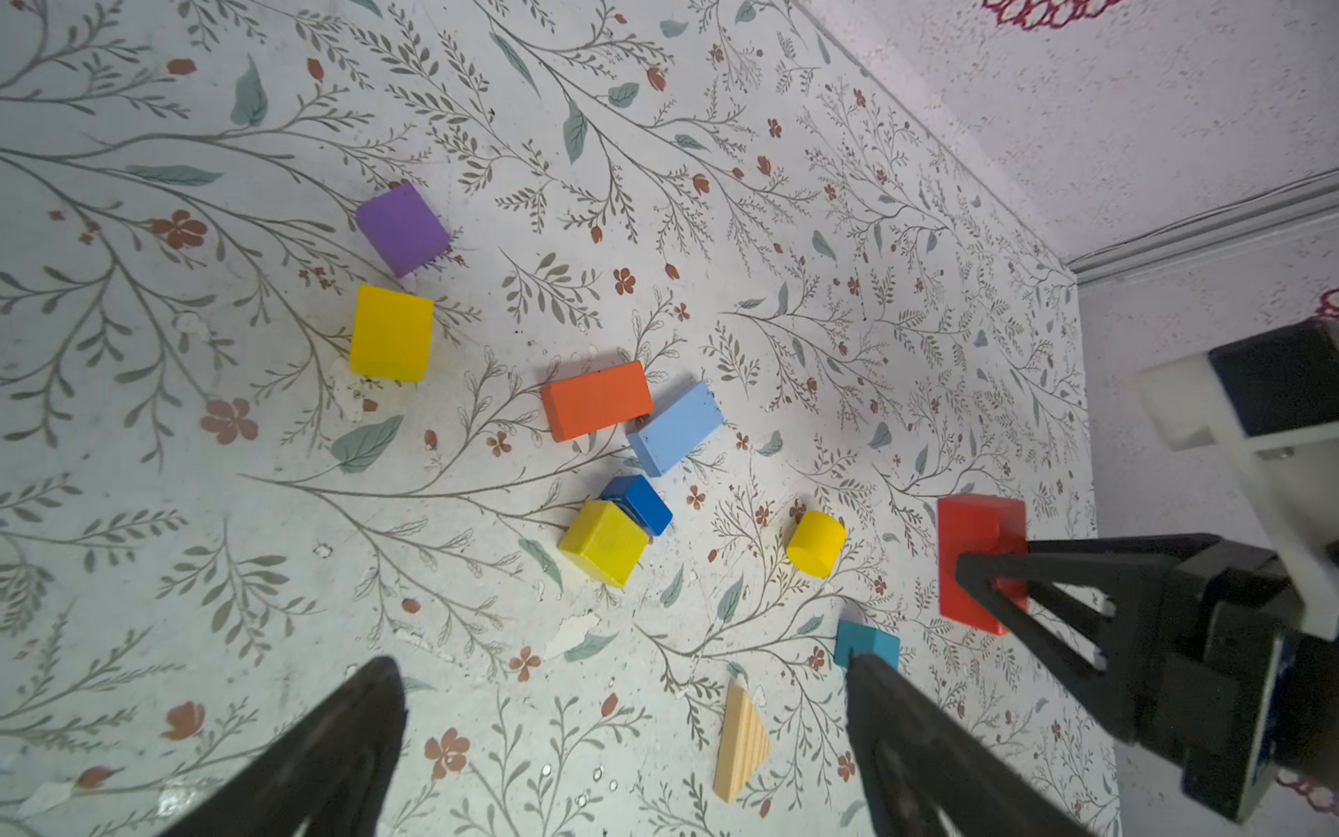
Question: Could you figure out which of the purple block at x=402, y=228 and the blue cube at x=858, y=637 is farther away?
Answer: the blue cube

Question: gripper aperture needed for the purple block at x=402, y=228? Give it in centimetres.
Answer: 3.1 centimeters

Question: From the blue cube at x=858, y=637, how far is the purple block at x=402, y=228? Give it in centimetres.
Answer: 36.8 centimeters

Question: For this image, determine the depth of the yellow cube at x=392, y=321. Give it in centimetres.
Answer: 20.0 centimeters

